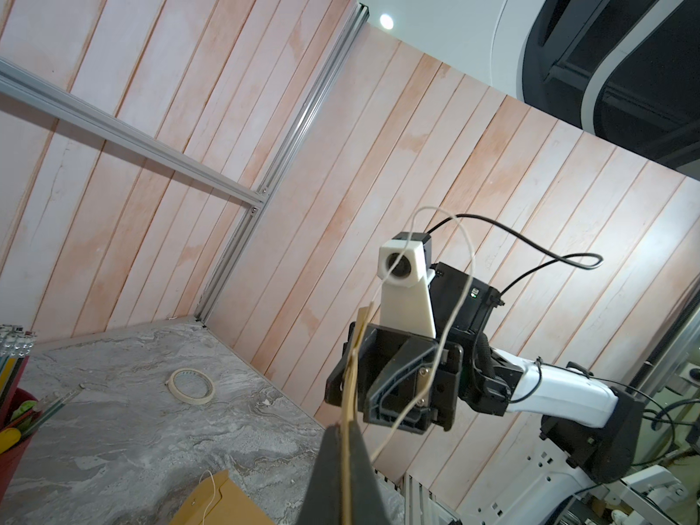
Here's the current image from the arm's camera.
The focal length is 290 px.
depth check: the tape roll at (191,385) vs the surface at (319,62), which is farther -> the surface at (319,62)
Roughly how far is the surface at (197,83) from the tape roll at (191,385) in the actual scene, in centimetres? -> roughly 55.2cm
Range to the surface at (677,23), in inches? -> roughly 61.0in
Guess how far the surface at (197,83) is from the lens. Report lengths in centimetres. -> roughly 54.2cm
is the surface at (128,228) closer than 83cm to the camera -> yep
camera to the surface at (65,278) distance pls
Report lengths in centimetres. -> roughly 49.6cm
